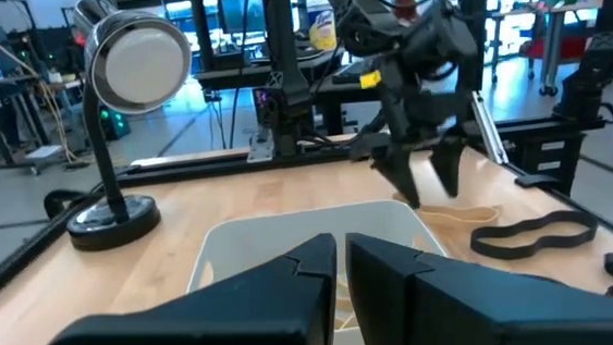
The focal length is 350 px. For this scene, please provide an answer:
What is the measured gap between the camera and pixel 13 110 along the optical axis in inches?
141.15

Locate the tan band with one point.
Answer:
(463, 216)

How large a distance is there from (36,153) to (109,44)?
13.565ft

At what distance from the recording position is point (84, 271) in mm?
437

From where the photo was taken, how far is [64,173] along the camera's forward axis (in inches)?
136.30

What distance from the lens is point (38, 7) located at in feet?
12.896

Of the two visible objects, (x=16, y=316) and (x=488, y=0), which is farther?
(x=488, y=0)

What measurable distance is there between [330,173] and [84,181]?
3311 mm

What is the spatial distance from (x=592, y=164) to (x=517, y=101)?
1097mm

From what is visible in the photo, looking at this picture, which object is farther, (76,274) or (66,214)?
(66,214)

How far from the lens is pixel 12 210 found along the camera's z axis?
2.776 meters

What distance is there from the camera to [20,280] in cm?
43.3

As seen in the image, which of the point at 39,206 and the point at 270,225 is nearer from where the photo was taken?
the point at 270,225

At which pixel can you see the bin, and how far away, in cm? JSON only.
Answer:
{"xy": [311, 218], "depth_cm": 35.5}

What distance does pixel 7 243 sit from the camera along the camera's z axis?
2.280 metres

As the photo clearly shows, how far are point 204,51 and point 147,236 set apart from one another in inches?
35.44

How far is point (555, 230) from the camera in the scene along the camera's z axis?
0.409 meters

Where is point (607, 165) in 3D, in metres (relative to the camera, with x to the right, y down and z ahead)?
(2.003, -0.043, 2.344)

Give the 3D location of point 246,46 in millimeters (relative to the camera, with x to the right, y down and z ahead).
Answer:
(-203, -426, 1202)
